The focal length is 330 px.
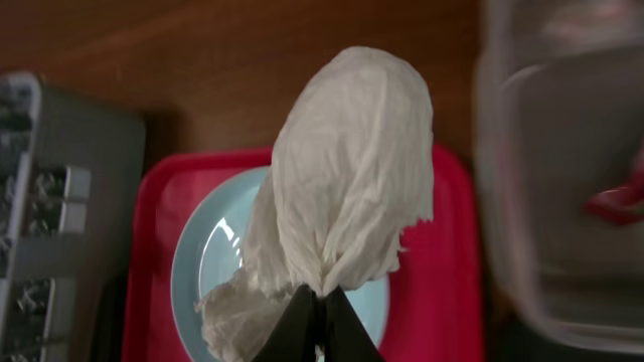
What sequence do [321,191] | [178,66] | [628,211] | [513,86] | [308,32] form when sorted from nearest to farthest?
[321,191], [628,211], [513,86], [308,32], [178,66]

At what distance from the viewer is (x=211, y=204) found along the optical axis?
0.27 meters

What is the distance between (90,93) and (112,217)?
16.5 cm

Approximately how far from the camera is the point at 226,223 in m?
0.28

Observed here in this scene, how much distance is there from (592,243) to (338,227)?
180 mm

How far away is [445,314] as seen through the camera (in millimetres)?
219

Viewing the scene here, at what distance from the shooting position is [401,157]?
114mm

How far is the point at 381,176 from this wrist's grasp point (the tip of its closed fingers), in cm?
4.7

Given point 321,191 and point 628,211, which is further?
point 628,211

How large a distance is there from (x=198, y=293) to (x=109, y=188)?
0.430 feet

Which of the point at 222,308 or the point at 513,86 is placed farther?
the point at 513,86

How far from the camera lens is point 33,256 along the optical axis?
24.6 cm

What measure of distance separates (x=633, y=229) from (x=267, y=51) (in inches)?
11.64

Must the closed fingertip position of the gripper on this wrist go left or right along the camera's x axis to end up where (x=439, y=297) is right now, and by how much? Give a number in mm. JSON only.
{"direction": "right", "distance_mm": 82}

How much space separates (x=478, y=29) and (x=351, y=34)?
0.10 m

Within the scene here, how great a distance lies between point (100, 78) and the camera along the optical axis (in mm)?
368

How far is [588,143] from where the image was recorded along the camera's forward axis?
8.03 inches

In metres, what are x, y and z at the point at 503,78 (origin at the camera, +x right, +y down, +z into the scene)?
(0.131, -0.072, 0.230)

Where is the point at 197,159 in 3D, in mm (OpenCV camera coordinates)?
(-108, -18, 292)

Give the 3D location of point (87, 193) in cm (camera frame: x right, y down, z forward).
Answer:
(-20.4, 1.2, 28.5)

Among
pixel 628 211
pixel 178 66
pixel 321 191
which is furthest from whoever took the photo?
pixel 178 66

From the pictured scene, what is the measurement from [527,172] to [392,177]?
14.6 cm

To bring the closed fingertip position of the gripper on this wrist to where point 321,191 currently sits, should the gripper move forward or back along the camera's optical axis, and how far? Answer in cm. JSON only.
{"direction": "forward", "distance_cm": 2.3}

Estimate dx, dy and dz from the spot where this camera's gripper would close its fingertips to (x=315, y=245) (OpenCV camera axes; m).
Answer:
(-0.001, -0.013, 0.016)

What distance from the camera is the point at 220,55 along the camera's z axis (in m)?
0.32

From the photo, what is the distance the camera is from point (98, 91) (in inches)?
14.40

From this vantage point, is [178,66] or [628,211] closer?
[628,211]
